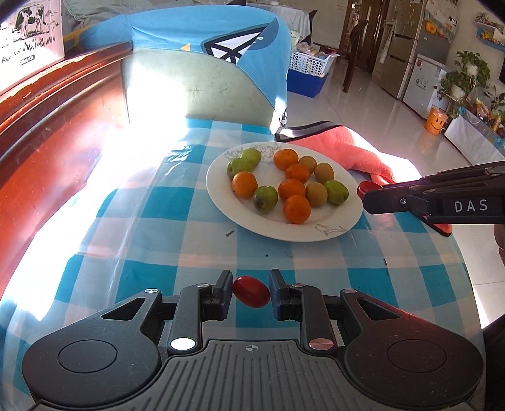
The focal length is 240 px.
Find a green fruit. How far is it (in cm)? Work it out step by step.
Location: (265, 197)
Opposite edges: (257, 210), (272, 187)
Apparent size = sqrt((272 - 257)**2 + (210 - 187)**2) = 27 px
Real size ~ 3.0 cm
Distance from the camera = focal length * real size / apparent size = 240 * 3.0 / 27 = 26.7 cm
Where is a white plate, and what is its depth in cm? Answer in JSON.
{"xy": [328, 221], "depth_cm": 25.7}
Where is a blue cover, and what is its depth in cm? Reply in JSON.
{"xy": [249, 37], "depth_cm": 31.4}
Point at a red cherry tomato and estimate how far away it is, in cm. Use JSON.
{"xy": [249, 290], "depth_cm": 13.0}
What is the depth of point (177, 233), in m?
0.241
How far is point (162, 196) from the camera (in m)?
0.276
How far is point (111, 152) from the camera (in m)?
0.340
